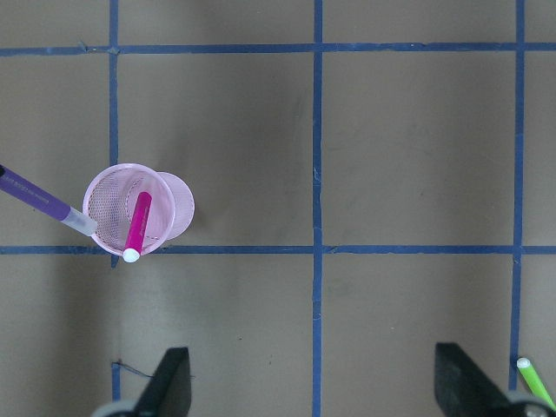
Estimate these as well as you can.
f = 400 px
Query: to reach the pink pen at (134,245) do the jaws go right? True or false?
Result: false
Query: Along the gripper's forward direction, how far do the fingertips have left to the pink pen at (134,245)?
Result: 222 millimeters
